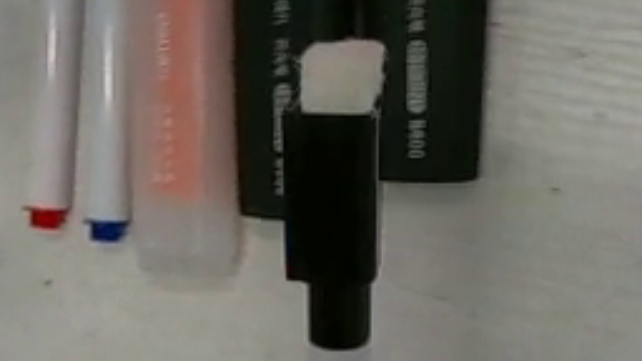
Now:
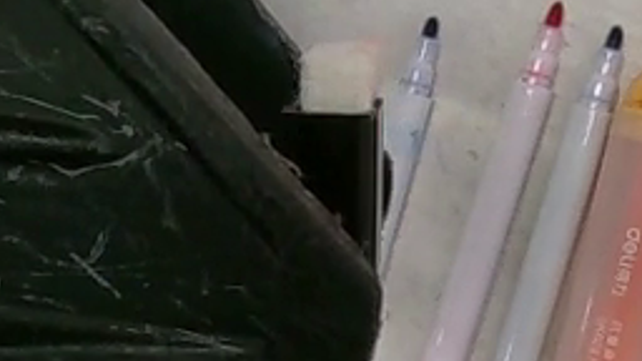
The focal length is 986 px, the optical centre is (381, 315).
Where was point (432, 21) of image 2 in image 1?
out of view
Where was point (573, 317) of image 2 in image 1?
[138, 114]
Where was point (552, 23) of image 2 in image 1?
out of view
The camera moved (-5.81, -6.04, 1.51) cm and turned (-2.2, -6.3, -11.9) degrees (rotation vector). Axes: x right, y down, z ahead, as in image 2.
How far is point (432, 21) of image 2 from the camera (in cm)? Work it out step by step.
In image 1: out of view, so can't triangulate
Depth by eye ~ 21.5 cm
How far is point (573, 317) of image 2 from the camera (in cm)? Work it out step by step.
In image 1: (138, 114)
Lens distortion: small
With the camera's turn undone = (138, 114) rotated by (2.2, 6.3, 11.9) degrees = (298, 44)
Disparity in x = 298 - 573 = -275 px
Pixels from centre = 298 - 381 = -83 px
Depth = (focal length * move right - pixels from centre * move ahead) / disparity = (986 * (-5.81) - (-83) * 1.51) / (-275) = (-5728.66 - (-125.33)) / (-275) = -5603.33 / (-275) = 20.4 cm
